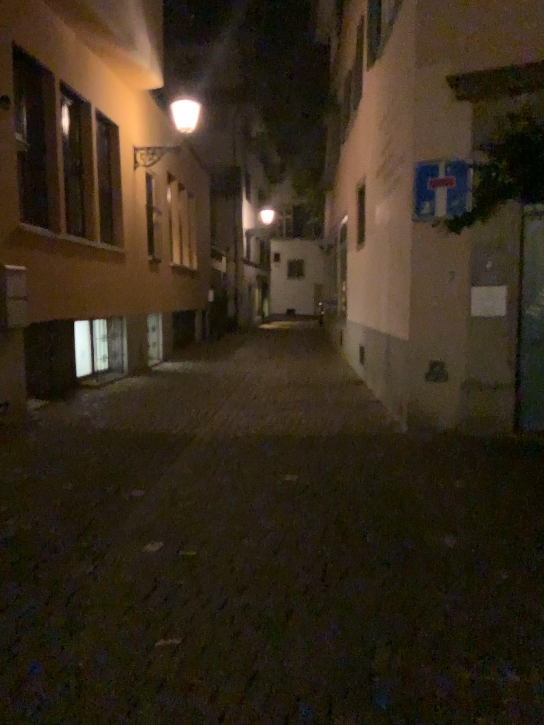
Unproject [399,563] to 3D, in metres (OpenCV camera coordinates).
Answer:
(0.68, 1.10, 3.12)

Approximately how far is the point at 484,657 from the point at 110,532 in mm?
2180

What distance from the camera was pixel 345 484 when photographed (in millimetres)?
4336

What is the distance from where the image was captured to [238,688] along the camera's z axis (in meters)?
2.20

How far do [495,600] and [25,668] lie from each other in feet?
6.69

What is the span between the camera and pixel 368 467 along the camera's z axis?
4707 mm

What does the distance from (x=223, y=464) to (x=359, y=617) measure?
240 cm

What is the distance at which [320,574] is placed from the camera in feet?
9.93

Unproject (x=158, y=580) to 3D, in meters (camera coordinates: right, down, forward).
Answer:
(-0.57, 1.14, 3.00)

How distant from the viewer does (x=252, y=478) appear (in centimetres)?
452

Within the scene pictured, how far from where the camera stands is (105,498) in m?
4.12

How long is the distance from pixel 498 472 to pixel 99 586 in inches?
116

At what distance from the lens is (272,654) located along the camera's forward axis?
2398mm

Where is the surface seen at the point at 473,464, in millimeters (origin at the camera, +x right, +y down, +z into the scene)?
(1580, 859, 4645)

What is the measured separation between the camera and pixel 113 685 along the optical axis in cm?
222

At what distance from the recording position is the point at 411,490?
417 cm
